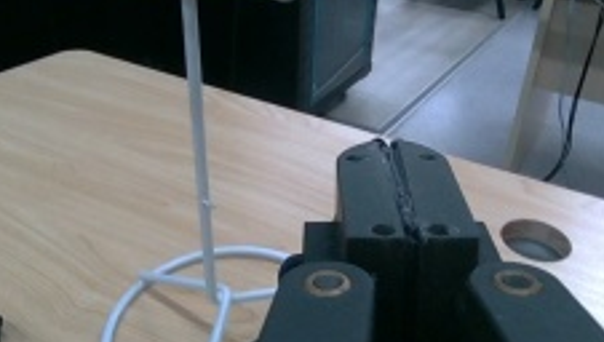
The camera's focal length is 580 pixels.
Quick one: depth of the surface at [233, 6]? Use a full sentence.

The estimated depth of the surface at [233, 6] from the camera is 140.8 cm.

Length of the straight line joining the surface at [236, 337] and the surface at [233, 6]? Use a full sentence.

The vector from the surface at [236, 337] to the surface at [233, 6] has a length of 119.7 cm.

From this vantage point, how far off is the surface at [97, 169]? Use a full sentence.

The range from the camera to the surface at [97, 169] is 46.5 cm.

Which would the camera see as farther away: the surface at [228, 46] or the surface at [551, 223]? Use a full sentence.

Of the surface at [228, 46] and the surface at [551, 223], the more remote from the camera is the surface at [228, 46].

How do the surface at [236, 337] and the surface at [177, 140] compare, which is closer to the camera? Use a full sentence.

Between the surface at [236, 337] and the surface at [177, 140], the lens is nearest to the surface at [236, 337].

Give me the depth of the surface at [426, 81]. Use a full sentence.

The depth of the surface at [426, 81] is 225.6 cm.

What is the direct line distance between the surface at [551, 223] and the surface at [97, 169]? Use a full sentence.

The vector from the surface at [551, 223] to the surface at [97, 169] has a length of 34.9 cm.

